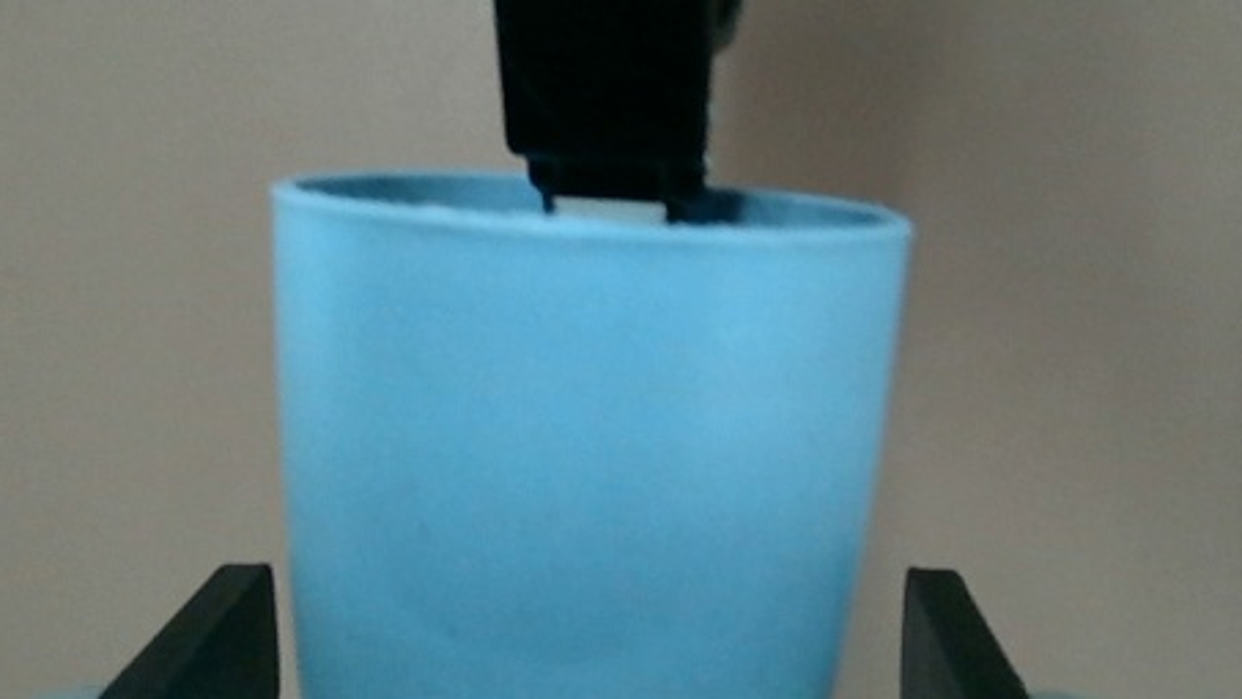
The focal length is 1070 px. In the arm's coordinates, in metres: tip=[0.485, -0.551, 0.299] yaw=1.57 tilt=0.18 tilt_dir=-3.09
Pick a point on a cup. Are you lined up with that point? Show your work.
Cup: at (585, 522)
Going straight down, the gripper lands at: (588, 632)
Gap right in the image ≈ 0.002 m
Gap up in the image ≈ 0.022 m
Image right, in the arm's axes = (cos(yaw), sin(yaw)) = (cos(1.57), sin(1.57)) = (0.001, 1.000)
Image up, in the arm's axes = (-sin(yaw), cos(yaw)) = (-1.000, 0.001)
Move = gap right × image right + gap up × image up = 0.002 × (0.001, 1.000) + 0.022 × (-1.000, 0.001) = (-0.022, 0.002) m
New position = tip + move = (0.485, -0.551) + (-0.022, 0.002) = (0.463, -0.549) m
Distance to move = √((-0.022)² + 0.002²) = 0.022 m
Lined up (within 0.02 m)? 0.022 ≥ 0.02, so no
